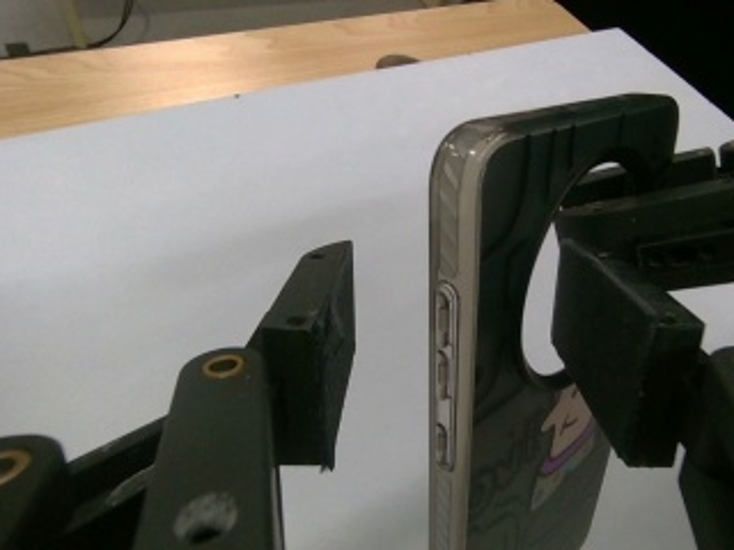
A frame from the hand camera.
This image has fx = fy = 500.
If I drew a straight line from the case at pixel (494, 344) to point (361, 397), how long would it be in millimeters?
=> 151 millimetres.
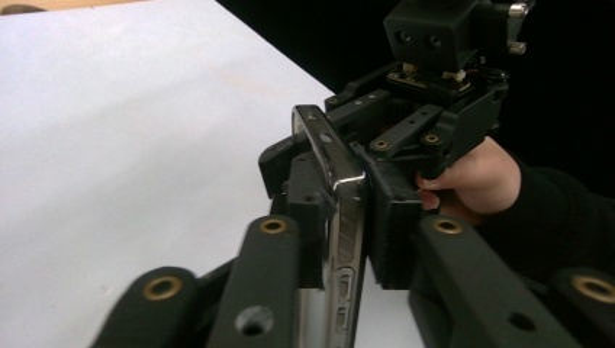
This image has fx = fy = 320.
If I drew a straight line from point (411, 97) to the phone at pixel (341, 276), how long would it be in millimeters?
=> 128 millimetres.
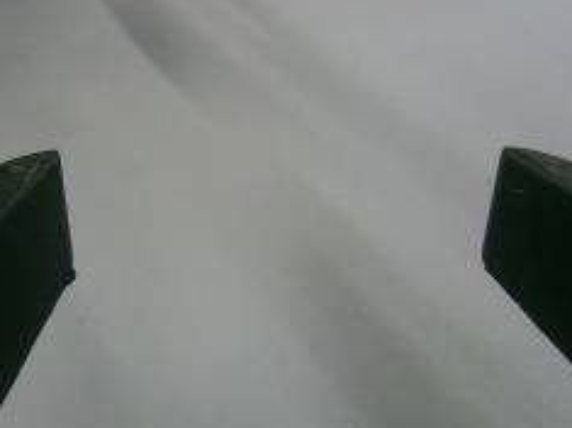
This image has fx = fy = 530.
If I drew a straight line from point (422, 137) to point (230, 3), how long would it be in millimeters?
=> 115 millimetres.
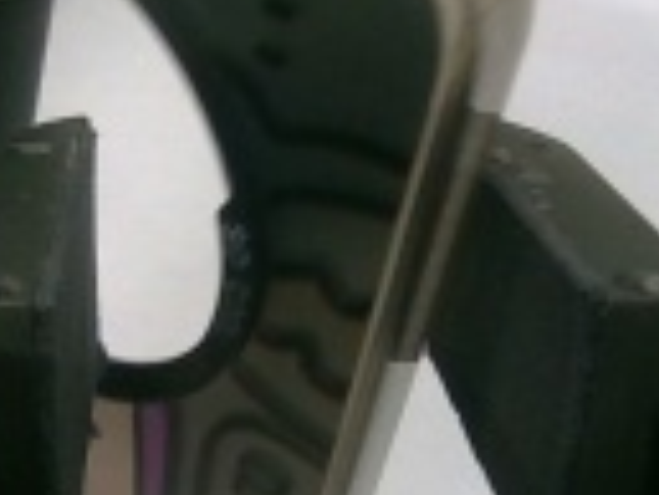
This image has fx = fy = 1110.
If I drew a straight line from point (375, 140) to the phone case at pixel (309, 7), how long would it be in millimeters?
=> 11 millimetres.
